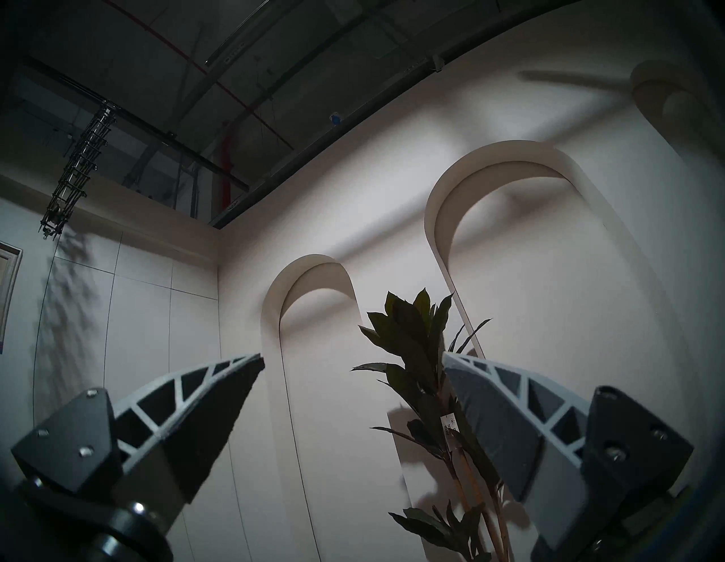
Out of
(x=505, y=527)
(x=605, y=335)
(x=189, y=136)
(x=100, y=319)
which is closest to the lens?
(x=505, y=527)

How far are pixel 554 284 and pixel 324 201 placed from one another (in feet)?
4.863

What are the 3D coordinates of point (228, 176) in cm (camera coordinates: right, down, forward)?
(-93.6, -75.6, 194.5)

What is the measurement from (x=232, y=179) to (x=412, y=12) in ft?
7.735

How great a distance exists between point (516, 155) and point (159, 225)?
247.8cm

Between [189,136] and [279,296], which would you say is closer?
[279,296]

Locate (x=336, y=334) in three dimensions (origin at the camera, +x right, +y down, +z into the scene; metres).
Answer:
(-0.128, 0.357, 1.779)

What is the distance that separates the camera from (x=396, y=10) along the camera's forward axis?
219.8 cm

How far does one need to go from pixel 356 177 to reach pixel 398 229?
1.821ft

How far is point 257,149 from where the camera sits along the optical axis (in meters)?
3.397

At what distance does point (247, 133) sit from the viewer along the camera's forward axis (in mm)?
3156

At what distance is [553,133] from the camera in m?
1.204

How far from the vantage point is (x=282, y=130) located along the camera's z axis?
3.251 m

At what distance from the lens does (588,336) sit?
107.0 cm

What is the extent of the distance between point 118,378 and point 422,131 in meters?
2.330

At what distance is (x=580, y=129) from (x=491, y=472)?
5.198 ft

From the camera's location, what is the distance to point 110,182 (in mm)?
1718

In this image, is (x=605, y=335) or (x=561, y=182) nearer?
(x=605, y=335)

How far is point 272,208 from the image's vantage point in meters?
2.252

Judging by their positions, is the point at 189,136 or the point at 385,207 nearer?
the point at 385,207

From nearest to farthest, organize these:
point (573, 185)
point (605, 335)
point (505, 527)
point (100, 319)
point (505, 527), point (605, 335), point (573, 185), point (100, 319)

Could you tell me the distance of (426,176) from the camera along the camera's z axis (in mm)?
1534

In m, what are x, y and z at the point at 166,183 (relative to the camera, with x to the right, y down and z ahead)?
(-2.800, -1.410, 3.746)
